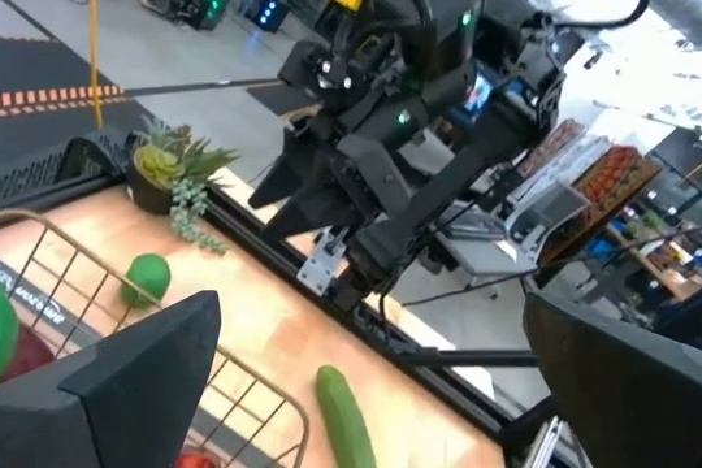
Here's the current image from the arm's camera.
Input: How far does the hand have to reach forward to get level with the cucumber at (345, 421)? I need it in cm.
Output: 28.3 cm
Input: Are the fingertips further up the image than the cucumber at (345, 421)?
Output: yes
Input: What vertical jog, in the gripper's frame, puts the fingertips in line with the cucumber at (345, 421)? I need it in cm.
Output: 30.6 cm down
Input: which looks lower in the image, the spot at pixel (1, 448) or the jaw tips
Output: the spot at pixel (1, 448)
